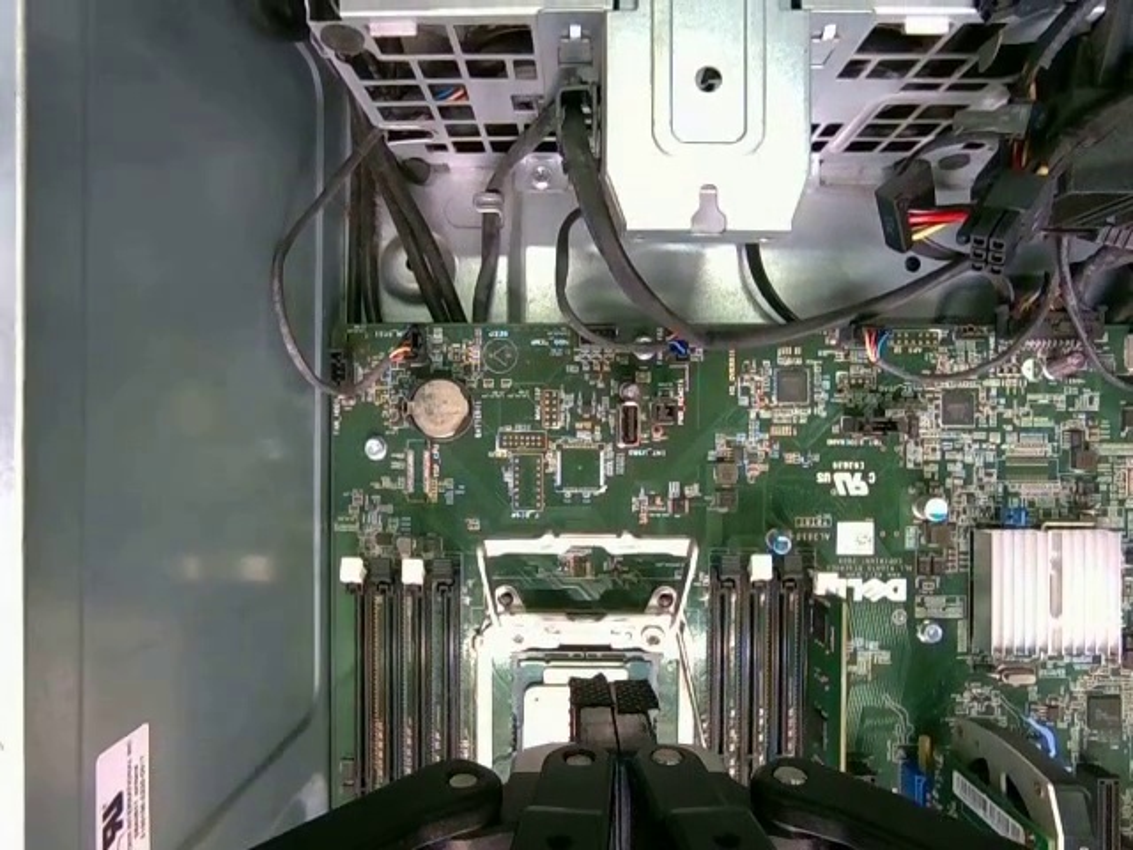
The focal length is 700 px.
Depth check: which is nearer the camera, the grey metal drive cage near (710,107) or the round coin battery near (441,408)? The grey metal drive cage
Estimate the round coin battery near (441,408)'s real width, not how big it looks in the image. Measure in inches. About 0.9 inches
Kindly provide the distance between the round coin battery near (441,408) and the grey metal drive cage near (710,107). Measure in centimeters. About 12.9 centimeters
